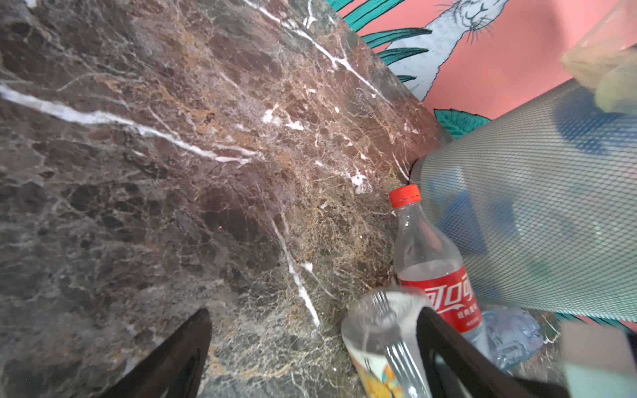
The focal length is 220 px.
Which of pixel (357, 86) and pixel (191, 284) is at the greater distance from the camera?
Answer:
pixel (357, 86)
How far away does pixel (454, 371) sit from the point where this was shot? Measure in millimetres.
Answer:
72
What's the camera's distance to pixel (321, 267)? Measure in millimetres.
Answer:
192
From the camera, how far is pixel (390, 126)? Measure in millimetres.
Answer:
333
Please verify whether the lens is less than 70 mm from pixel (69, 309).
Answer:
No.
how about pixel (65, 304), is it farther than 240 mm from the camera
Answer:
No.
